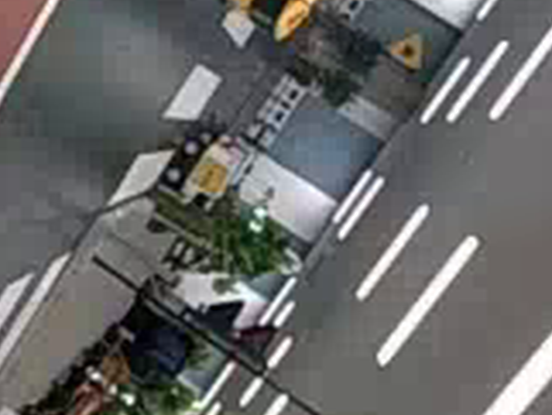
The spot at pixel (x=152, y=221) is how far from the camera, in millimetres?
8869
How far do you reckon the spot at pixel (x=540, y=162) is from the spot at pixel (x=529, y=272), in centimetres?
153
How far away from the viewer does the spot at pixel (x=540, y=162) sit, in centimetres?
621
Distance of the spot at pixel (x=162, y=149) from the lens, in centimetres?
748
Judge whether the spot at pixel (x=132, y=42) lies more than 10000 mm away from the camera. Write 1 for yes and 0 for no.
0
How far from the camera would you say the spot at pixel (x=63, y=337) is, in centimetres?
860
